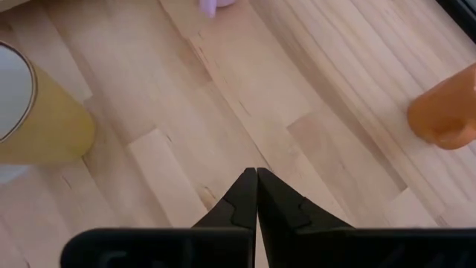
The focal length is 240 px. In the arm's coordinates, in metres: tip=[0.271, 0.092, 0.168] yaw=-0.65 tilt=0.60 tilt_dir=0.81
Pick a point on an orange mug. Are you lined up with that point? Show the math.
Orange mug: pixel (442, 110)
Spot straight below the gripper: (232, 188)
Offset right in the picture ≈ 0.243 m
Offset up in the picture ≈ 0.089 m
Picture right, in the arm's axes = (cos(yaw), sin(yaw)) = (cos(-0.65), sin(-0.65)) = (0.796, -0.605)
Picture up, in the arm's axes = (-sin(yaw), cos(yaw)) = (0.605, 0.796)
Move = offset right * picture right + offset up * picture up = 0.243 * (0.796, -0.605) + 0.089 * (0.605, 0.796) = (0.247, -0.076) m
New position = tip + move = (0.271, 0.092) + (0.247, -0.076) = (0.518, 0.016) m
Distance to move = sqrt(0.247^2 + (-0.076)^2) = 0.258 m
Lined up (within 0.02 m)? 0.258 >= 0.02, so no
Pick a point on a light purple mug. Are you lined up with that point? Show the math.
Light purple mug: pixel (209, 10)
Spot straight below the gripper: (232, 188)
Offset right in the picture ≈ -0.036 m
Offset up in the picture ≈ 0.242 m
Picture right, in the arm's axes = (cos(yaw), sin(yaw)) = (cos(-0.65), sin(-0.65)) = (0.796, -0.605)
Picture up, in the arm's axes = (-sin(yaw), cos(yaw)) = (0.605, 0.796)
Move = offset right * picture right + offset up * picture up = -0.036 * (0.796, -0.605) + 0.242 * (0.605, 0.796) = (0.118, 0.214) m
New position = tip + move = (0.271, 0.092) + (0.118, 0.214) = (0.389, 0.306) m
Distance to move = sqrt(0.118^2 + 0.214^2) = 0.244 m
Lined up (within 0.02 m)? 0.244 >= 0.02, so no
